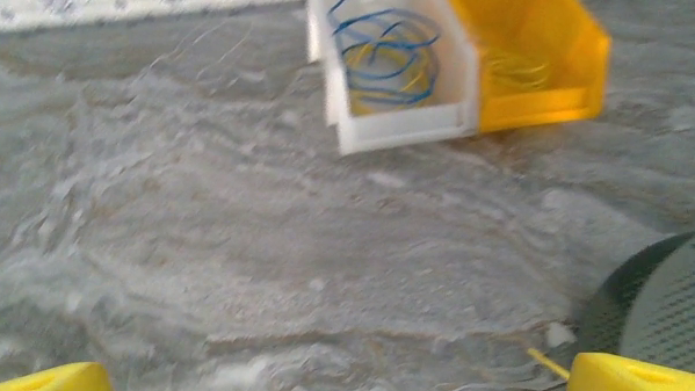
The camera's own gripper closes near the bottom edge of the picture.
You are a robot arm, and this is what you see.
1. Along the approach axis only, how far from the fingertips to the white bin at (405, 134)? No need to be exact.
~12 in
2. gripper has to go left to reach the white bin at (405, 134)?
no
